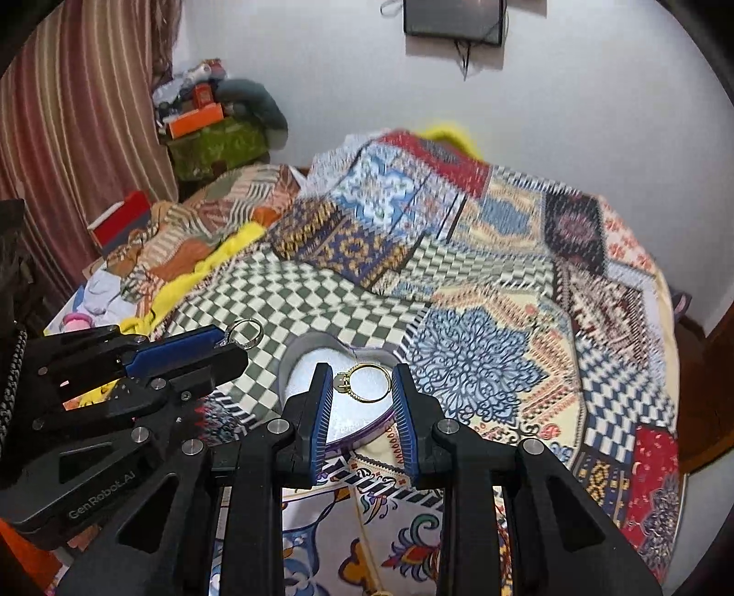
- depth at the box at (298, 361): 232 millimetres
- point (315, 130) depth estimate: 1325 millimetres
- which farther point (240, 165) vs point (129, 412): point (240, 165)
- point (397, 403) z-depth: 98 millimetres
- sensor-to-point (501, 373) distance: 215 millimetres
